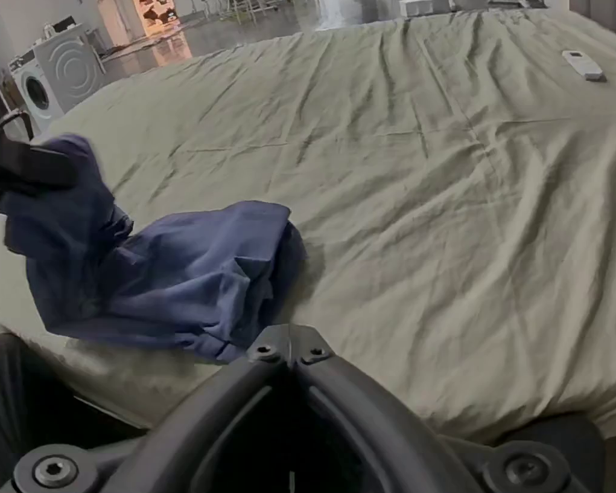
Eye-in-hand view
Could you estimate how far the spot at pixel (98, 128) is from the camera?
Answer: Depth: 79.2 centimetres.
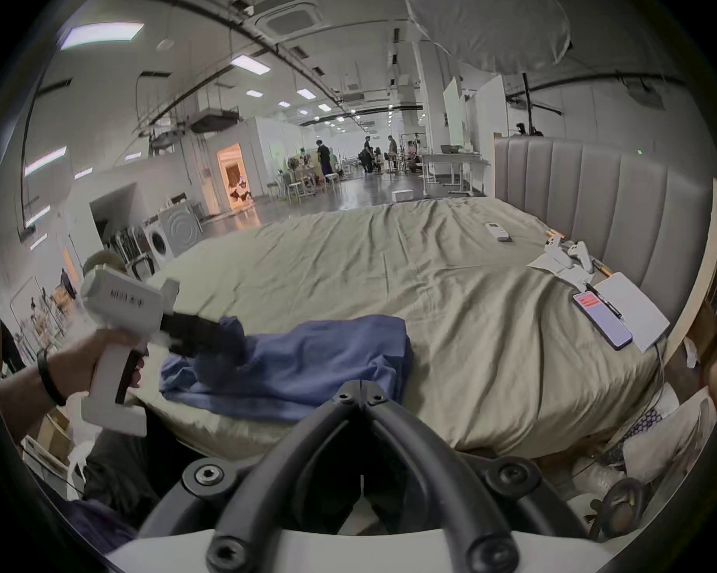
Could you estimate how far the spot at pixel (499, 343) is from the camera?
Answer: Depth: 28.7 centimetres.
